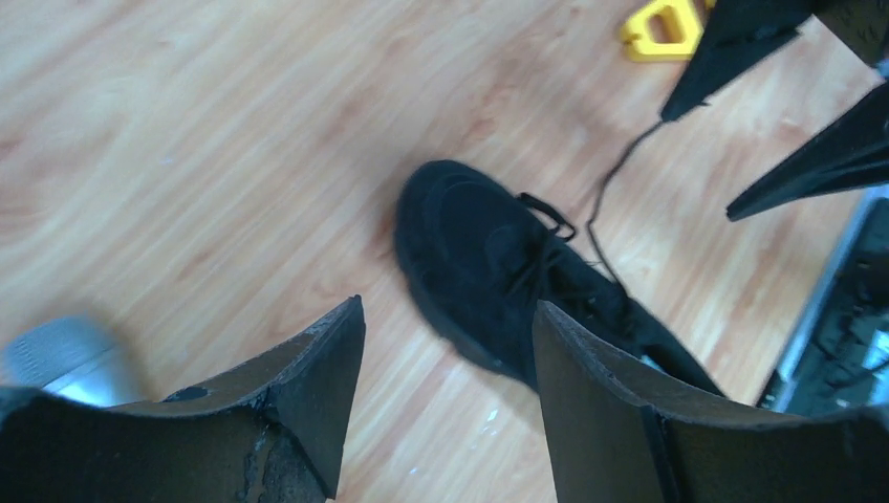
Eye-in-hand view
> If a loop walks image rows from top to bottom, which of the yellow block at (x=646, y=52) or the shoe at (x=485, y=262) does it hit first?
the yellow block
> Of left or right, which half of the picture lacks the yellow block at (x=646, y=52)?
left
